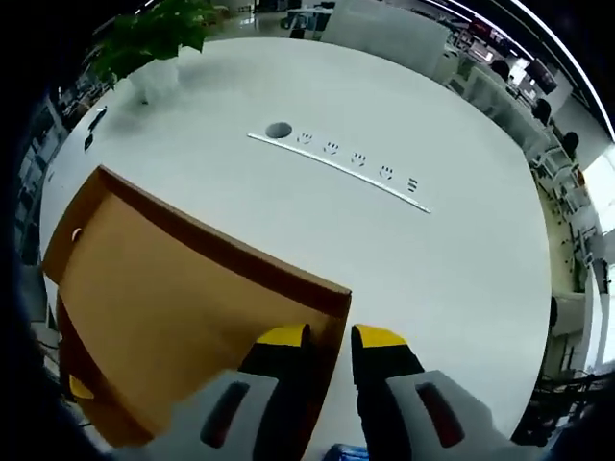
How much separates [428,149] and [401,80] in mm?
325

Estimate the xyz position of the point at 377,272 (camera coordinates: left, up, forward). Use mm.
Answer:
(-58, -42, 212)

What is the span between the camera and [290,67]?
382 mm

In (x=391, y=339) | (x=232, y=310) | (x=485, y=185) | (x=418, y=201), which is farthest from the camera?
(x=485, y=185)

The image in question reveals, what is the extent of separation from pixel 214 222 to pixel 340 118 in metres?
0.258

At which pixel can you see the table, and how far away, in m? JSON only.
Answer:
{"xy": [384, 240], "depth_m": 0.228}

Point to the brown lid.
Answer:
(173, 288)

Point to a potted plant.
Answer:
(159, 38)

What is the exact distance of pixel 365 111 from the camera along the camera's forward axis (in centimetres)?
32.4

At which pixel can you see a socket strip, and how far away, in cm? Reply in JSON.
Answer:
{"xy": [346, 158], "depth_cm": 26.8}

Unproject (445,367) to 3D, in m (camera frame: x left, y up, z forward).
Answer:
(-0.149, -0.165, 0.175)

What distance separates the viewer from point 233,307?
12.4cm

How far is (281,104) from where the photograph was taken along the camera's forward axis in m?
0.306

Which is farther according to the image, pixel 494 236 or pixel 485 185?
pixel 485 185

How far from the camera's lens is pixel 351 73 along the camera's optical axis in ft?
1.309

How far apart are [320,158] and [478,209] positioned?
0.277 metres

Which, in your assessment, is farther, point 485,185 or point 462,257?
point 485,185

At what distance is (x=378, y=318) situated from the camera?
0.194 m

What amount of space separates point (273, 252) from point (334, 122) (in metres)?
0.234

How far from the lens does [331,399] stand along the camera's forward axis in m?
0.155

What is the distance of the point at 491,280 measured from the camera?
0.744ft
